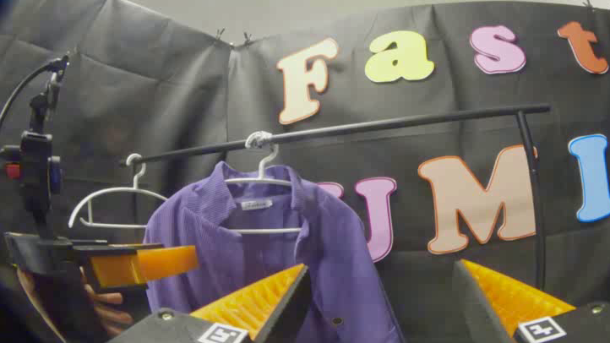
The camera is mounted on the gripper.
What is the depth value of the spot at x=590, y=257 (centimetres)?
39.9 centimetres, roughly.
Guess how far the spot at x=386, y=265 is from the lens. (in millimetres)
Somewhere near 711 millimetres.
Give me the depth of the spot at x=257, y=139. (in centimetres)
The camera is 47.9 centimetres from the spot at x=257, y=139.
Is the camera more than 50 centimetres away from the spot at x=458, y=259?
Yes
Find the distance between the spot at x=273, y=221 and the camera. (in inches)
Close to 18.5 inches.
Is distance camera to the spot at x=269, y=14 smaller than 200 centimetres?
Yes
